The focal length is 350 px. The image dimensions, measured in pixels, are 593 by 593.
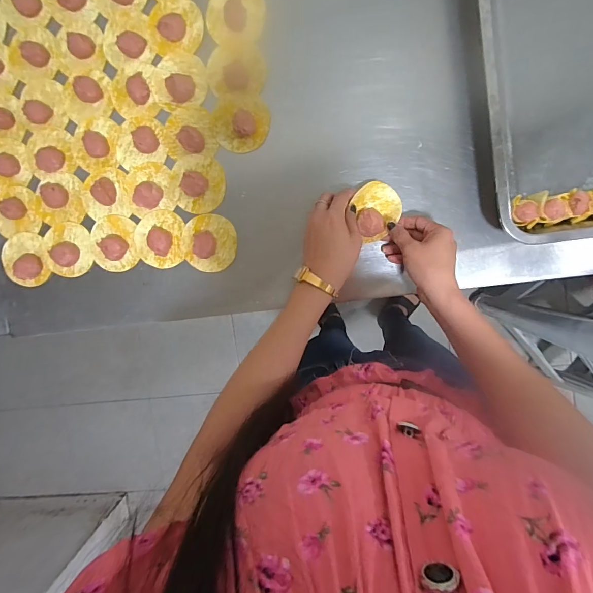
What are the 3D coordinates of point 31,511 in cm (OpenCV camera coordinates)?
(-109.2, 87.3, 146.8)

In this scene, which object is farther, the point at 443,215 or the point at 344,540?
the point at 443,215

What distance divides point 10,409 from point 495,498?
77.48 inches

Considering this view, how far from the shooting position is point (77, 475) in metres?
1.51

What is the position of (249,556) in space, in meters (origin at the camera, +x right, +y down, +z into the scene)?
(-0.024, 0.128, 0.182)

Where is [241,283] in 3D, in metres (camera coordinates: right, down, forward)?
(-0.082, -0.022, 0.502)

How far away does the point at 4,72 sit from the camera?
1.559 feet

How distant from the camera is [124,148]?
1.572 ft

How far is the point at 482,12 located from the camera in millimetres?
373

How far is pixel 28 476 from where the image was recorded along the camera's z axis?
60.59 inches

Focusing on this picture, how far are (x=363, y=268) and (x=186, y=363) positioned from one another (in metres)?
1.09

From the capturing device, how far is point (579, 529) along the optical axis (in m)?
0.18

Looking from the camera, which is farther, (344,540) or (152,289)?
(152,289)

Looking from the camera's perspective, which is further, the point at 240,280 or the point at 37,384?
the point at 37,384

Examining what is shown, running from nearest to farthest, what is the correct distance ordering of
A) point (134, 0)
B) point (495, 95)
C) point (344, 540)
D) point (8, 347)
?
point (344, 540) < point (495, 95) < point (134, 0) < point (8, 347)

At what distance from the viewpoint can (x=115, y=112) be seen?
469 millimetres

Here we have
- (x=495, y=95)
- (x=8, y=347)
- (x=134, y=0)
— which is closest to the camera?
(x=495, y=95)

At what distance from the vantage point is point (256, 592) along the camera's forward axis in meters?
0.17

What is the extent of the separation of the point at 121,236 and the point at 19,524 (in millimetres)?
1608

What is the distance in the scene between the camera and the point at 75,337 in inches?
56.74

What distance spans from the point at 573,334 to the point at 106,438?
5.531ft

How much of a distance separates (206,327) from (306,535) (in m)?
1.22

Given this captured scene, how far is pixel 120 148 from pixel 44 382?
4.738ft
